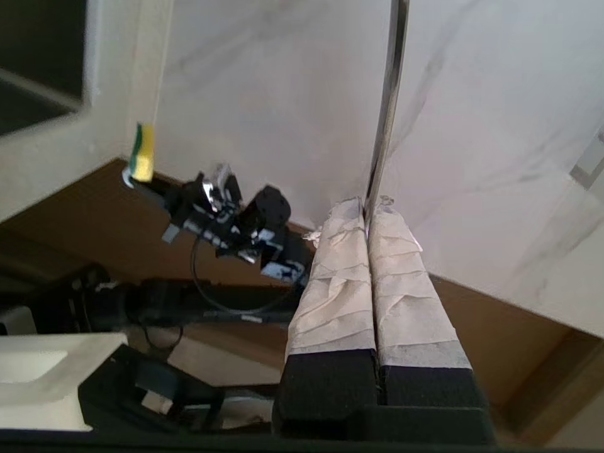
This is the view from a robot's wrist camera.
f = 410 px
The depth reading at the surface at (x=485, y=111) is 67 cm.
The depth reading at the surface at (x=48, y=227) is 159 cm.
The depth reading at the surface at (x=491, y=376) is 162 cm.
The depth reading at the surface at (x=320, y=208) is 79 cm.
